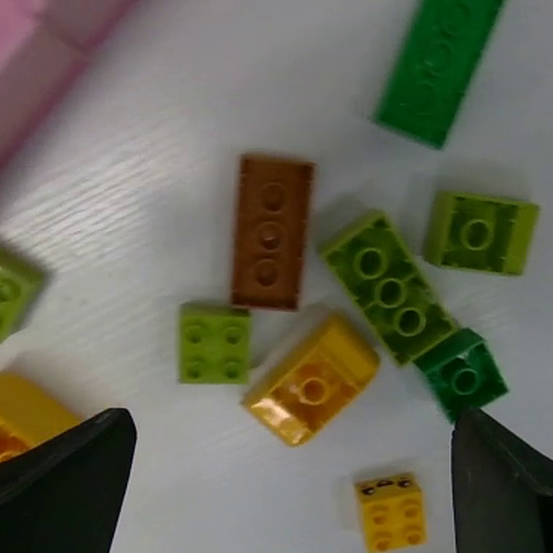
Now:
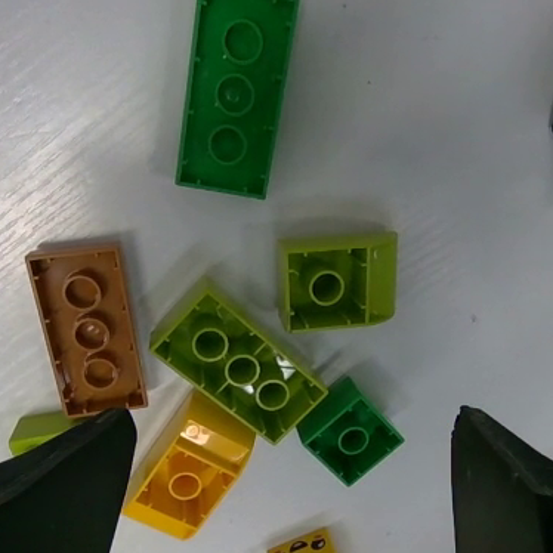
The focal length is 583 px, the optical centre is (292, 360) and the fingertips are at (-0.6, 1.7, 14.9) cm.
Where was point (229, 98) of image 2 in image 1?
[433, 61]
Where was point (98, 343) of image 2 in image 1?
[273, 246]
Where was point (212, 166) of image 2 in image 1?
[406, 112]
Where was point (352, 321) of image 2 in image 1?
[492, 269]
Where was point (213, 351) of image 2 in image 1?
[372, 269]
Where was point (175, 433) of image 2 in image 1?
[315, 341]
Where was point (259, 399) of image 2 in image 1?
[398, 323]
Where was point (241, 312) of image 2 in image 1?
[402, 240]
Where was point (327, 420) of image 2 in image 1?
[447, 358]
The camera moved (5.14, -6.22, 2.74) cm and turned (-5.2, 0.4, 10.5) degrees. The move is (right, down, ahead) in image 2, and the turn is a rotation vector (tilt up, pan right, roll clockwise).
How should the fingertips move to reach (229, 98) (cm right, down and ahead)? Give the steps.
In image 1: (433, 61)
Lens distortion: small
With the camera's turn undone = (433, 61) rotated by (5.2, -0.4, -10.5) degrees = (372, -31)
Parallax in x = 372 - 229 = 143 px
Pixels from centre = 372 - 292 = 80 px
Depth = (focal length * move right - pixels from centre * move ahead) / parallax = (583 * 5.14 - 80 * 2.74) / 143 = (2996.62 - 219.2) / 143 = 2777.42 / 143 = 19.4 cm
Right of the camera = (x - centre x) * depth / focal length = (229 - 292) * 19.4 / 583 = -2.1 cm
Down from the camera = (y - centre y) * depth / focal length = (98 - 360) * 19.4 / 583 = -8.7 cm
Offset = (right, down, depth) - fingertips = (-2.1, -8.7, 19.4) - (-0.6, 1.7, 14.9) = (-1.5, -10.4, 4.5) cm
Between the fingers? no
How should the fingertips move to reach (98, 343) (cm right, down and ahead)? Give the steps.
In image 1: (273, 246)
Lens distortion: small
With the camera's turn undone = (273, 246) rotated by (5.2, -0.4, -10.5) degrees = (243, 196)
Parallax in y = 196 - 343 = -147 px
Pixels from centre = 196 - 360 = -164 px
Depth = (focal length * move down - pixels from centre * move ahead) / parallax = (583 * (-6.22) - (-164) * 2.74) / (-147) = (-3626.26 - (-449.36)) / (-147) = -3176.9 / (-147) = 21.6 cm
Right of the camera = (x - centre x) * depth / focal length = (98 - 292) * 21.6 / 583 = -7.2 cm
Down from the camera = (y - centre y) * depth / focal length = (343 - 360) * 21.6 / 583 = -0.6 cm
Offset = (right, down, depth) - fingertips = (-7.2, -0.6, 21.6) - (-0.6, 1.7, 14.9) = (-6.6, -2.3, 6.7) cm
Between the fingers? no
